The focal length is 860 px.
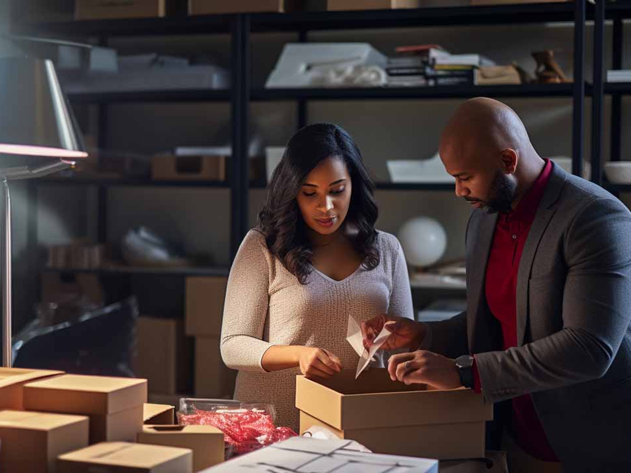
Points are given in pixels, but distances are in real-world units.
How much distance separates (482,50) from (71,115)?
2.58 metres

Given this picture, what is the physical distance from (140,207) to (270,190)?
85.4 inches

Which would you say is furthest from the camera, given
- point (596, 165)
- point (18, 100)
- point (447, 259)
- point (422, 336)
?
point (447, 259)

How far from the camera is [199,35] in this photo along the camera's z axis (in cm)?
416

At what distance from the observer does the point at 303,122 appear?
4.02 meters

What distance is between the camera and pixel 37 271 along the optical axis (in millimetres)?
4074

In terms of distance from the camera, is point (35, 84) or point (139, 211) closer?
point (35, 84)

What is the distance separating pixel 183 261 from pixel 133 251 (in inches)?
9.1

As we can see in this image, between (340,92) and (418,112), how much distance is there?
55 centimetres

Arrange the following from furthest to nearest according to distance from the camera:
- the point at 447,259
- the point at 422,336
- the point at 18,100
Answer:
1. the point at 447,259
2. the point at 422,336
3. the point at 18,100

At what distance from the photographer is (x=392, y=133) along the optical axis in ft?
13.1

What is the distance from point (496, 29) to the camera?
3.81 metres

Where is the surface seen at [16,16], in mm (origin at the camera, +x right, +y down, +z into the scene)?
(-1362, -1005, 3930)

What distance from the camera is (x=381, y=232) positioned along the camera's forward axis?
2.33 metres

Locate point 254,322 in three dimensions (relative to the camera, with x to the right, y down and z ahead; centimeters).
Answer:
(-15, 22, 214)

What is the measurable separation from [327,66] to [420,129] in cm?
59

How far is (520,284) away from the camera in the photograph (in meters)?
1.82

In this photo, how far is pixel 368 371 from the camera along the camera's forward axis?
6.04 feet

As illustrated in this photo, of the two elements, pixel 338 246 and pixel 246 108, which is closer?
pixel 338 246

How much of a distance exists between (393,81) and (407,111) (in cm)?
47

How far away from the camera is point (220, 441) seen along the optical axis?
4.72 ft

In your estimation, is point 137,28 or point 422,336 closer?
point 422,336

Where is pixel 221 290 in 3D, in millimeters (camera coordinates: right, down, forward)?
(-400, 229, 3673)
